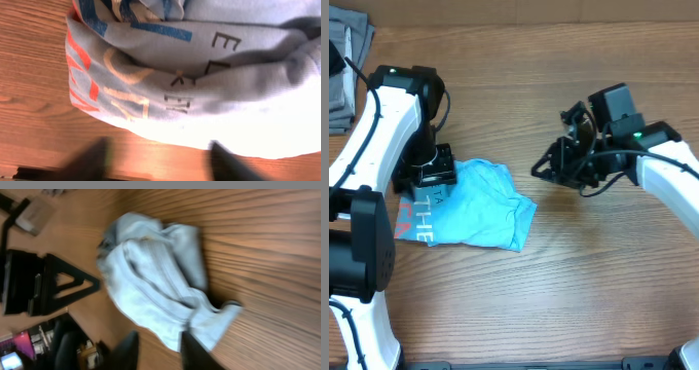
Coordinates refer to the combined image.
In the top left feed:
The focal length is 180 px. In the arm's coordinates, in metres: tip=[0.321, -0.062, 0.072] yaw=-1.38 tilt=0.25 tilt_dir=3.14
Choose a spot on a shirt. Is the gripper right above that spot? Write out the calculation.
Shirt: at (203, 65)
Where the gripper would land: (160, 109)
Offset right in the picture ≈ 0.023 m
Offset up in the picture ≈ 0.031 m
Picture right, in the arm's axes = (cos(yaw), sin(yaw)) = (cos(-1.38), sin(-1.38)) = (0.190, -0.982)
Picture up, in the arm's axes = (-sin(yaw), cos(yaw)) = (0.982, 0.190)
Move = offset right * picture right + offset up * picture up = 0.023 * (0.190, -0.982) + 0.031 * (0.982, 0.190) = (0.035, -0.017) m
Goal = tip + move = (0.321, -0.062) + (0.035, -0.017) = (0.356, -0.079) m
Length of the move = sqrt(0.035^2 + (-0.017)^2) = 0.039 m
Lined up (within 0.02 m)? 0.039 >= 0.02, so no
